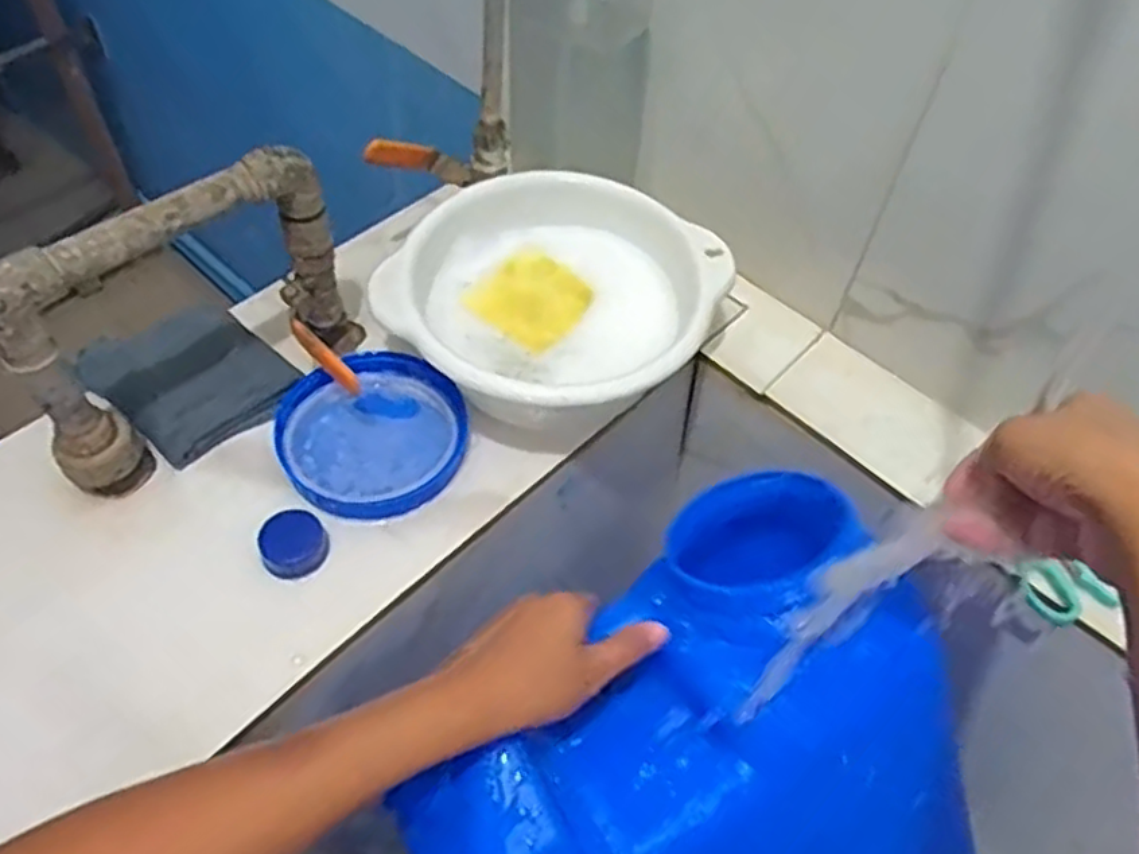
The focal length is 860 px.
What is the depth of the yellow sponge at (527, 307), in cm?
59.5
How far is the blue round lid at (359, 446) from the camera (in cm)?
55.9
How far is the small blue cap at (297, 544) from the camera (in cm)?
51.2
